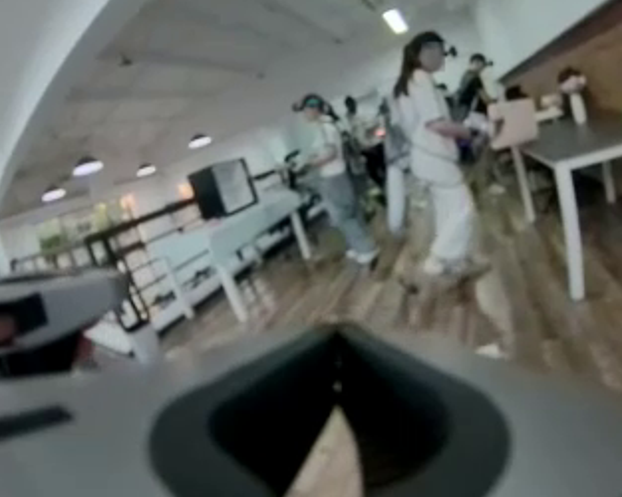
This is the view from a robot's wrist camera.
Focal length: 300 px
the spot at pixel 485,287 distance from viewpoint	5.5 ft
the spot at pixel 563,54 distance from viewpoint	5.6 ft
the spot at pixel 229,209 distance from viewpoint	8.7 ft
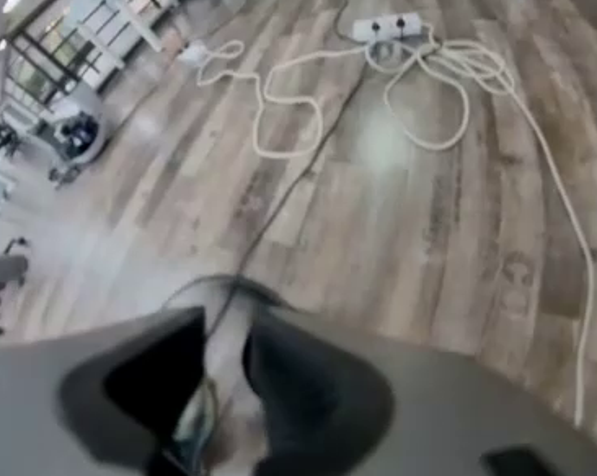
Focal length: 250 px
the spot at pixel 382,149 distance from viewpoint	1.9 ft
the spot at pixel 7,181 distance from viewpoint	5.6 ft
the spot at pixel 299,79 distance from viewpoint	2.4 ft
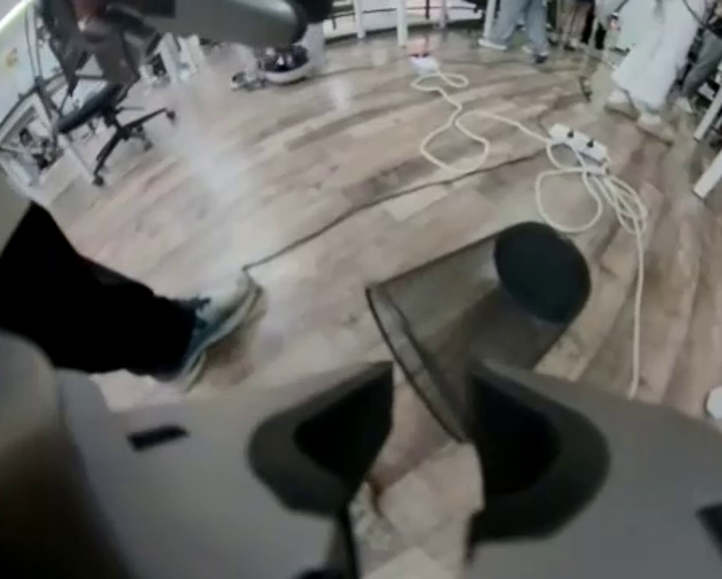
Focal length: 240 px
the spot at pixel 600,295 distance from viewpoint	1.2 ft
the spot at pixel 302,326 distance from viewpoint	1.6 ft
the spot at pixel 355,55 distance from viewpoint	4.2 ft
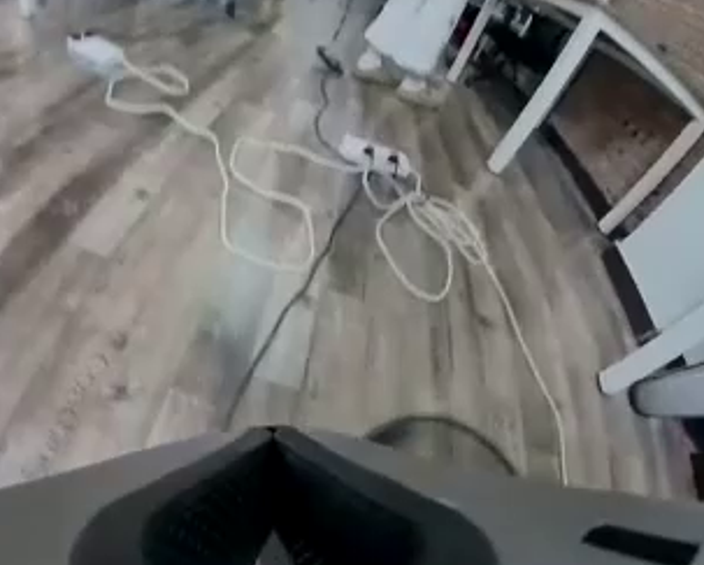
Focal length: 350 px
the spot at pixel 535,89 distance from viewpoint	8.2 ft
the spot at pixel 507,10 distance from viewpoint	7.7 ft
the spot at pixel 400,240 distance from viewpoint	3.0 ft
